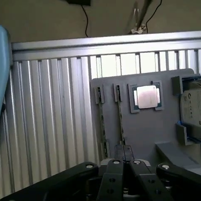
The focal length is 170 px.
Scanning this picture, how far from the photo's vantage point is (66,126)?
1.129ft

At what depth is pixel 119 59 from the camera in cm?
33.7

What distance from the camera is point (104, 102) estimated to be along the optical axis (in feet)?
1.04

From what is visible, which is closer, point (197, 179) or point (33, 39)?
point (197, 179)

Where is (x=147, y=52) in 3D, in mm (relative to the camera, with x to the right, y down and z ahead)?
(96, -98, 331)

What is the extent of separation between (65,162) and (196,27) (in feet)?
4.07

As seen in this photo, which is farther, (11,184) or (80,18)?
(80,18)

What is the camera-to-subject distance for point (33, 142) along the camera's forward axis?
13.65 inches

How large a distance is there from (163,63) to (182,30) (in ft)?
3.27

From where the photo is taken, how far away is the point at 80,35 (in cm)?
116.4

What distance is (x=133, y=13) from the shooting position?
3.732ft

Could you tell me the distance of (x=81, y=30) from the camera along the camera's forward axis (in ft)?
3.81

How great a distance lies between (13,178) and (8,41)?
27.4 cm

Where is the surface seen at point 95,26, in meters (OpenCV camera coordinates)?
(-0.032, -0.514, 1.149)

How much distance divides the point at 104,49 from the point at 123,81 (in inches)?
3.03

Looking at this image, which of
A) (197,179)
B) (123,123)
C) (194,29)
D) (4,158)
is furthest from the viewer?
(194,29)

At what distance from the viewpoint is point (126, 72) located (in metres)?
0.33
